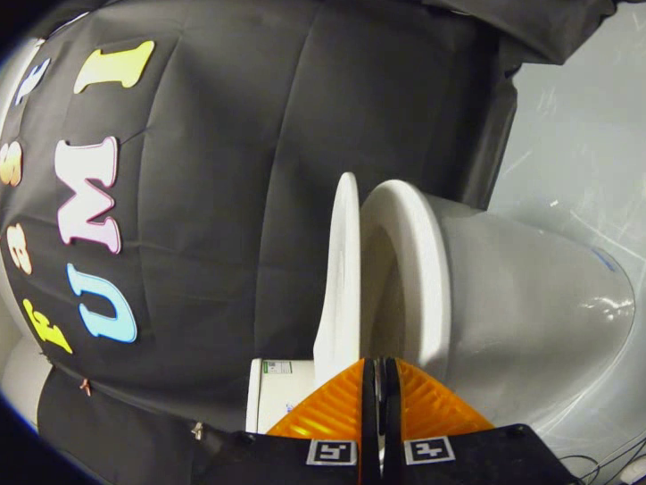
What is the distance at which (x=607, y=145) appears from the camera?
27.5 centimetres

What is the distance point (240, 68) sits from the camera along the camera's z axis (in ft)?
1.84

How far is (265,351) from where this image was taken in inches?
33.80

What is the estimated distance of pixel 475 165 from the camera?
650 millimetres

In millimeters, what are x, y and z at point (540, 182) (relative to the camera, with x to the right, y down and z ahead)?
(418, -138, 446)

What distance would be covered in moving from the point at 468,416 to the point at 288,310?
760 mm

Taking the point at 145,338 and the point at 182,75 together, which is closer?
the point at 182,75

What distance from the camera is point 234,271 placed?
75.3 centimetres

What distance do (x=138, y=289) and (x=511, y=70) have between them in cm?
129.1

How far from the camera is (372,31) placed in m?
0.53

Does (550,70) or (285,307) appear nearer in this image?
(550,70)

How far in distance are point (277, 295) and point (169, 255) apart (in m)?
0.33

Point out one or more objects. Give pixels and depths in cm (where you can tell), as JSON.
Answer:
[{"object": "white toilet", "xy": [513, 301]}, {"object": "glossy grey floor", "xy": [602, 140], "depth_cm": 28.3}]

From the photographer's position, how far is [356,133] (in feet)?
2.09

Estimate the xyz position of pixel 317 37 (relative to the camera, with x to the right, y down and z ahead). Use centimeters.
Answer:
(-4.5, -55.6, 53.7)

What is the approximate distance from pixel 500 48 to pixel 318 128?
0.59 metres

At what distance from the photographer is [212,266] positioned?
74.6cm

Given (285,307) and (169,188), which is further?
(285,307)
